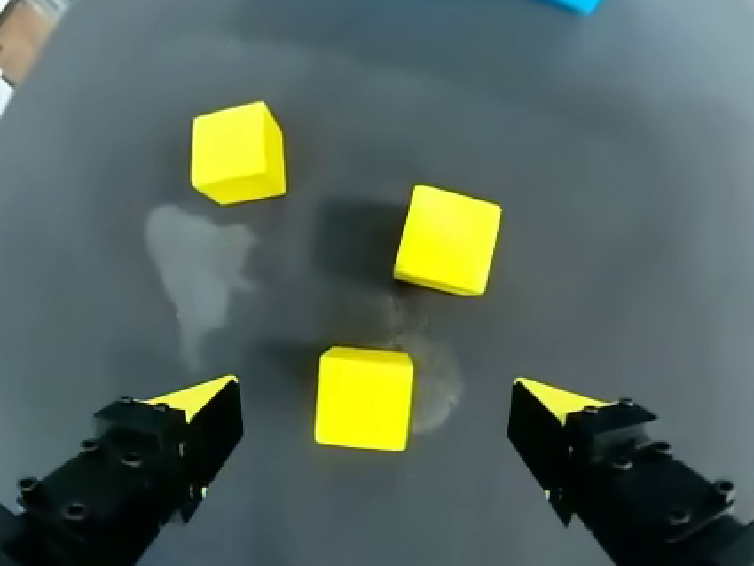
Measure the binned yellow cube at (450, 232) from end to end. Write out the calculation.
Actual span: about 3.1 cm
Endpoints: (437, 287), (460, 196)
Span in pixels = sqrt((460 - 437)^2 + (287 - 196)^2) = 94 px
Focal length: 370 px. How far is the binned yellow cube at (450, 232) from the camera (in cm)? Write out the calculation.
Depth = focal length * actual span / span in pixels = 370 * 3.1 / 94 = 12.2 cm
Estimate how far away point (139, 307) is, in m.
0.149
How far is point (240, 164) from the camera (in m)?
0.126
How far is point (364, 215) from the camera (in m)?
0.153
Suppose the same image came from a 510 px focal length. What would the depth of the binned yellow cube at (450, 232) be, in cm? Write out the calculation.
Depth = focal length * actual span / span in pixels = 510 * 3.1 / 94 = 16.8 cm
